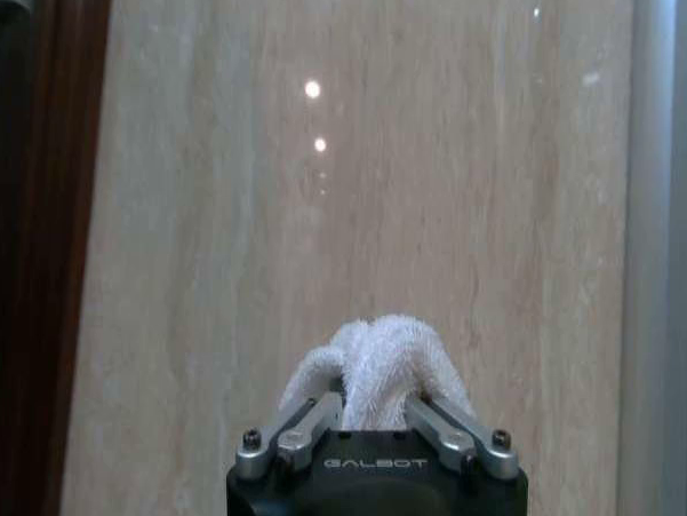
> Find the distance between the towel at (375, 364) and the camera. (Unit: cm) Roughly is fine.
Around 18 centimeters.
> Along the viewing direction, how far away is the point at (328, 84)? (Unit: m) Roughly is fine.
Around 0.29 meters.
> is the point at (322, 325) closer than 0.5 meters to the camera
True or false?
True.
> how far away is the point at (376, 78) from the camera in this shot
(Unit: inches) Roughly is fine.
Around 11 inches.
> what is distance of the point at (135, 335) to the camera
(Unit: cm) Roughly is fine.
Around 27 centimeters.
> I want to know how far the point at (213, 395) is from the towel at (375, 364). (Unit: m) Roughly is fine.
Around 0.15 meters.
